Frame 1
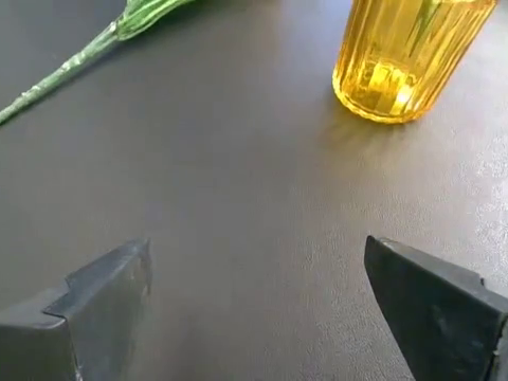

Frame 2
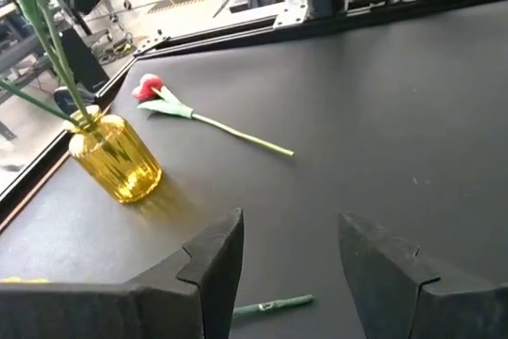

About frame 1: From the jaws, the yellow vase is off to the right as seen in the photo.
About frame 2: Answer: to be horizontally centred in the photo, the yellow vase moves right.
